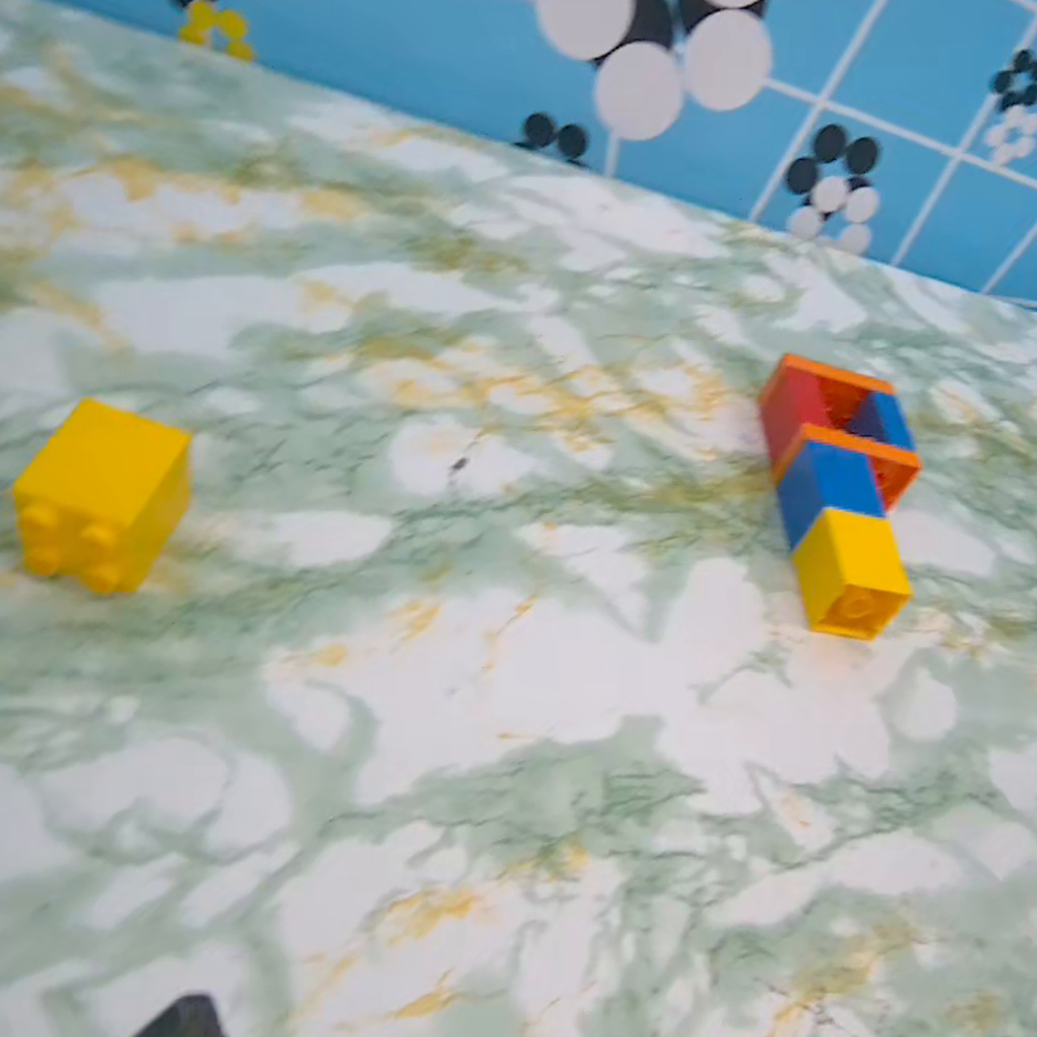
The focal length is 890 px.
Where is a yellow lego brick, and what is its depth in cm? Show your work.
Pixel: (102, 490)
Edge pixels: (72, 573), (130, 412)
Size in the image = sqrt((130 - 72)^2 + (573 - 412)^2) = 171 px
Real size ≈ 4.9 cm
Depth = focal length * real size / size in the image = 890 * 4.9 / 171 = 25.5 cm
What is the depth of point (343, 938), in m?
0.237
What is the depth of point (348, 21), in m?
0.516
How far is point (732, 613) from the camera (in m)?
0.365
